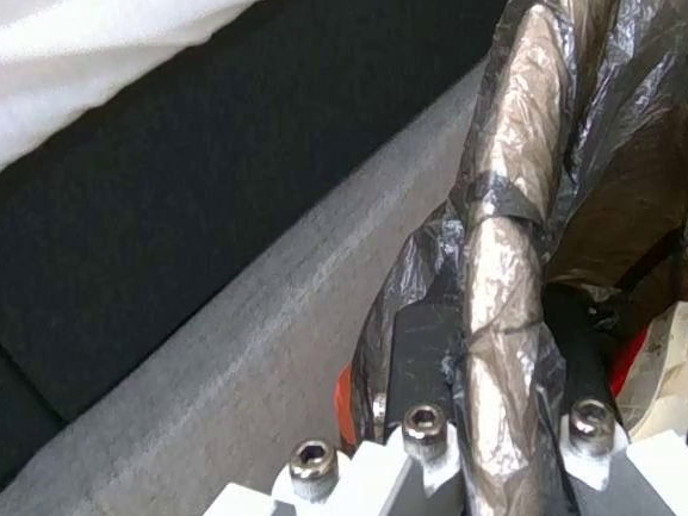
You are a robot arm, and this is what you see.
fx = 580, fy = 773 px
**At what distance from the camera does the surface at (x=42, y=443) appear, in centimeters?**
about 36.0 cm

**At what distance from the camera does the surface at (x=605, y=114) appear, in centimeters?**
about 13.0 cm

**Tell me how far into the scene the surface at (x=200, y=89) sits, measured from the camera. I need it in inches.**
about 12.6 in

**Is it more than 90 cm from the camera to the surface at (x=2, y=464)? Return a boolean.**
false

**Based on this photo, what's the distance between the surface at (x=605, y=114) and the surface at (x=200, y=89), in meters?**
about 0.237 m

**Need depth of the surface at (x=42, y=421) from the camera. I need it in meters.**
about 0.355 m

